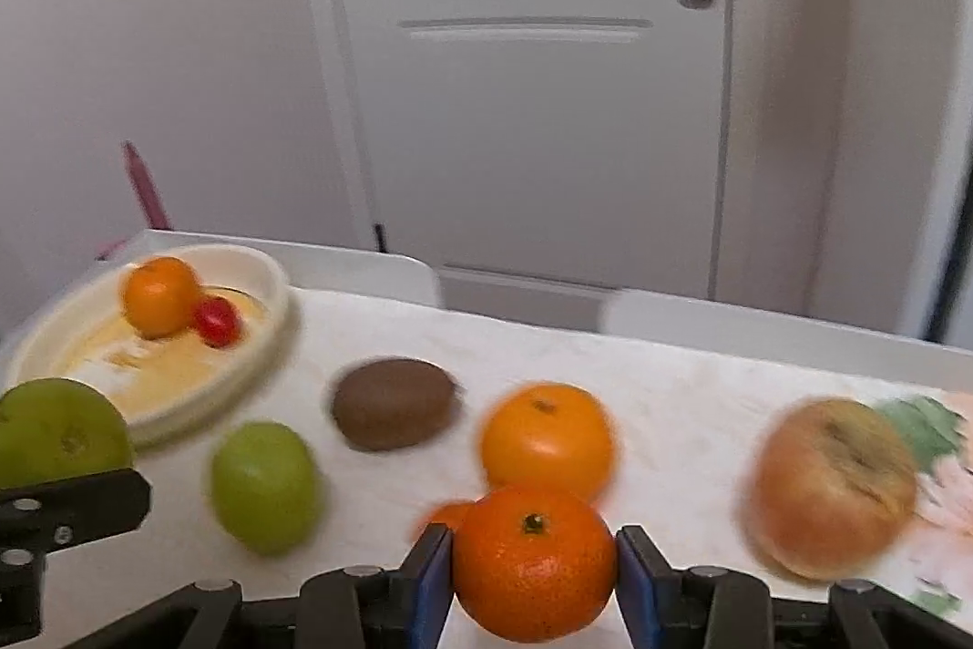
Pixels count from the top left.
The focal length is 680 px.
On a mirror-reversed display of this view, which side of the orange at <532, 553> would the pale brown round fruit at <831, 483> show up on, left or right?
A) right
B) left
B
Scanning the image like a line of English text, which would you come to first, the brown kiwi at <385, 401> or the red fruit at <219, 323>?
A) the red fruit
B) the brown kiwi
A
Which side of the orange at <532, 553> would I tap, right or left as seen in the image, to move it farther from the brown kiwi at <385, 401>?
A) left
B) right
A
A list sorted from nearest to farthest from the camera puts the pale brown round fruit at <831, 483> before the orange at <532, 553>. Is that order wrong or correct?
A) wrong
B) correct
A
